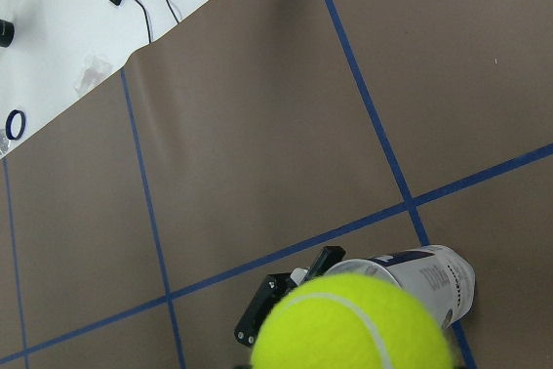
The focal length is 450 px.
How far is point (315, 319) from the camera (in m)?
0.146
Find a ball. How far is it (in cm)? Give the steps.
Position in the image: (345, 324)
Opposite edges: (262, 324), (437, 324)
Apparent size = 437 - 262 = 175 px
True size: about 6.0 cm
Depth = focal length * true size / apparent size = 450 * 6.0 / 175 = 15.4 cm
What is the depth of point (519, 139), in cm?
45.2
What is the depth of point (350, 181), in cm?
54.2
